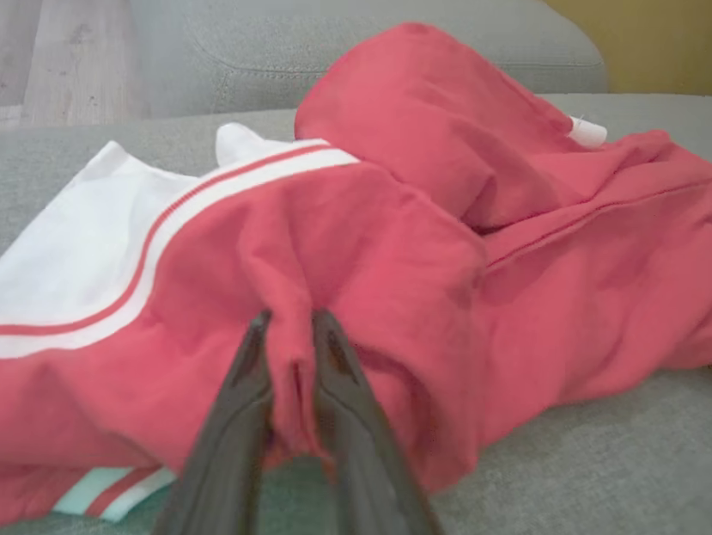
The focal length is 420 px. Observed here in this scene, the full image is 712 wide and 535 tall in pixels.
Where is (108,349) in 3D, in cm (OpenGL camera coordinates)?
(-6.1, -2.0, -9.5)

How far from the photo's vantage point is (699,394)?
16.1cm

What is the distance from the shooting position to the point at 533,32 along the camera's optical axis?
0.54 m

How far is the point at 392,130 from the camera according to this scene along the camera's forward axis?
0.14m

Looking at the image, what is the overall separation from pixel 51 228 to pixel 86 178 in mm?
32

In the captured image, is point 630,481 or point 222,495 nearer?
point 222,495

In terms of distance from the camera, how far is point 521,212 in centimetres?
16.2

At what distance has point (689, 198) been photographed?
0.633 feet

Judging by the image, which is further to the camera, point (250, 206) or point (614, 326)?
point (614, 326)

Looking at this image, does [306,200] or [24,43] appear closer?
[306,200]

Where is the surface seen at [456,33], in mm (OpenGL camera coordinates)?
(108, 254, -486)

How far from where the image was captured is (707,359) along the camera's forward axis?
0.519 feet

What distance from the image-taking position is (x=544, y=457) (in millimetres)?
132

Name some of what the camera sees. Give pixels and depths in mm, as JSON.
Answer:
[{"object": "garment", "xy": [430, 245], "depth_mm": 112}]

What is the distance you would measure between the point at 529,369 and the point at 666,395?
0.206 ft

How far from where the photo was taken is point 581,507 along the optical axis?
12.4cm

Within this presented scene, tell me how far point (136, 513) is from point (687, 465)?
0.546 feet

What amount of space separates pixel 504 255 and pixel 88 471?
0.460 feet
